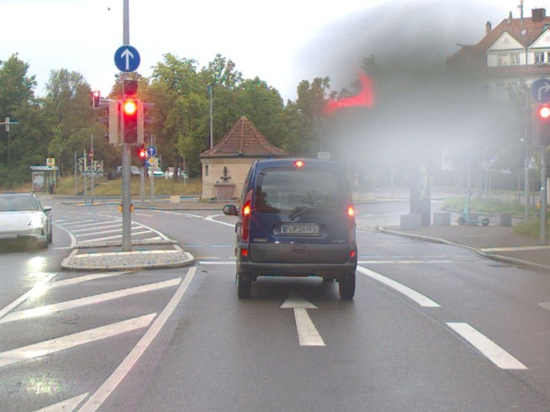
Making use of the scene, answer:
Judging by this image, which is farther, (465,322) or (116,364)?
(465,322)

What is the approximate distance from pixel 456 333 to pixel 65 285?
25.0 feet

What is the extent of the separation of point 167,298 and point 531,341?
5.50 m

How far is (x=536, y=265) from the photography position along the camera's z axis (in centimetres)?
1894

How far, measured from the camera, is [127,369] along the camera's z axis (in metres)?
8.62

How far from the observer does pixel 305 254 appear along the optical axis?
13306mm

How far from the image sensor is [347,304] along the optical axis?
13.3 metres

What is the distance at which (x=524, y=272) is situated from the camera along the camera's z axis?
17999 mm

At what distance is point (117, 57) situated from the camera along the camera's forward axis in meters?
22.7

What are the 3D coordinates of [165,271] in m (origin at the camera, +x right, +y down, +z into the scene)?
(-1.92, 1.10, 18.16)

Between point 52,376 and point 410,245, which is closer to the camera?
point 52,376

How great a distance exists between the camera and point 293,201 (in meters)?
13.4

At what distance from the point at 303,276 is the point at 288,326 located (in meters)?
2.73

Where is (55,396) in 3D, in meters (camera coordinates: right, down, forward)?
(-1.62, 1.34, 7.64)

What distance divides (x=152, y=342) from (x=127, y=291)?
5.02 metres

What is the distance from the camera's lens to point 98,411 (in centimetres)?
714

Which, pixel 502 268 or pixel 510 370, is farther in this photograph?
pixel 502 268

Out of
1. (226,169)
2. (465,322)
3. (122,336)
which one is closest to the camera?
(122,336)

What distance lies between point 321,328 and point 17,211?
56.5 feet

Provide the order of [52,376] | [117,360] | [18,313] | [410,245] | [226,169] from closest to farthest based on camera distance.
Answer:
[52,376] < [117,360] < [18,313] < [410,245] < [226,169]

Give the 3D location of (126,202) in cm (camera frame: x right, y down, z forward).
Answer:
(-1058, -23, 7377)

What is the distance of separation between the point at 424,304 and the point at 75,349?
5065 millimetres

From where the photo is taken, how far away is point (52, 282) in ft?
54.8
